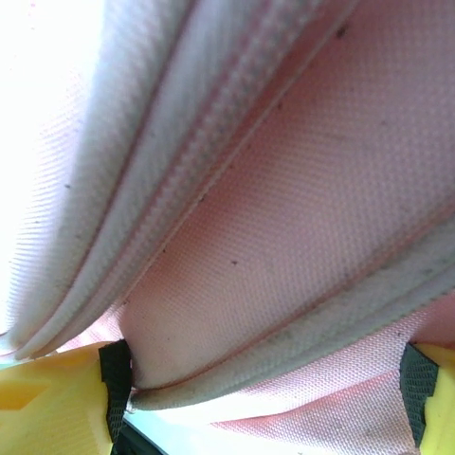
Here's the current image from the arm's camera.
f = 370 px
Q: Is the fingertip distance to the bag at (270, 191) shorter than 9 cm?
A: Yes.
